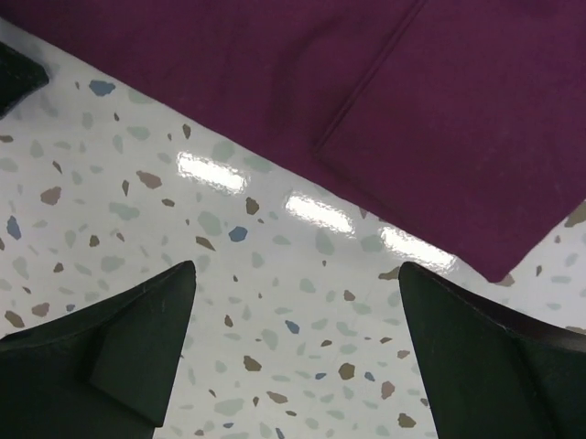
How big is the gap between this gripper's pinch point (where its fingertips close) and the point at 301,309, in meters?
0.163

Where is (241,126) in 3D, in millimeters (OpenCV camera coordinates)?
(-41, -69, 252)

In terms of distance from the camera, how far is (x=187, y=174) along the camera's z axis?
273mm

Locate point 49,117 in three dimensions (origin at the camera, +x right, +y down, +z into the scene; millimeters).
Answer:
(-190, -82, 269)

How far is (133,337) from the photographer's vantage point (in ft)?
0.305

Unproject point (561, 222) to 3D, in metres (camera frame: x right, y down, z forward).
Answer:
(0.187, -0.002, 0.254)

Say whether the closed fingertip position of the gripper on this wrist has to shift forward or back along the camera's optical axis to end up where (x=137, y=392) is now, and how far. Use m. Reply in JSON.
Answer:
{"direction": "back", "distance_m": 0.054}

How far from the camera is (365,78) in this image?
0.754 ft

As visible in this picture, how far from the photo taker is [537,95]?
0.222 metres

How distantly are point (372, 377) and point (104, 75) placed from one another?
324 mm

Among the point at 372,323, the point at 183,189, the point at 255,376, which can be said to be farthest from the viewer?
the point at 255,376

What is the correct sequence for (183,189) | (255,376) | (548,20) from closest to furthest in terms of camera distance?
1. (548,20)
2. (183,189)
3. (255,376)

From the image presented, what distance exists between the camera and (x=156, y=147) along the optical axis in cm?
26.8

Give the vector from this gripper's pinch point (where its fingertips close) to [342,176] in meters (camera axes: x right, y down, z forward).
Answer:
(0.032, -0.053, 0.107)

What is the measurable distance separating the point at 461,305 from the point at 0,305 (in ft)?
1.357

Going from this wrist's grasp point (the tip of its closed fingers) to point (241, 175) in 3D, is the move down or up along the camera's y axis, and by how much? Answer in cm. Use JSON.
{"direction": "up", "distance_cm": 5.5}

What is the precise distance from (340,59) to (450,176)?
0.107 m

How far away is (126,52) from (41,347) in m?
0.243

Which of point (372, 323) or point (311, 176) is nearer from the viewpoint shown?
point (311, 176)

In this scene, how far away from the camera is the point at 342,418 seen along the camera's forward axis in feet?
1.120

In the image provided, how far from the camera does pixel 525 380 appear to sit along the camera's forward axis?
0.217ft

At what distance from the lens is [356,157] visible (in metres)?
0.249

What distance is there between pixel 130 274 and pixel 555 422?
1.031ft

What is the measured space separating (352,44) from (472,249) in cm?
16.7

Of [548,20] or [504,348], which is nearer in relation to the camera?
[504,348]

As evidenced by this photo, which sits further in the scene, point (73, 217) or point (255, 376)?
point (255, 376)

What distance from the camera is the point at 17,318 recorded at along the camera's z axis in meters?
0.343
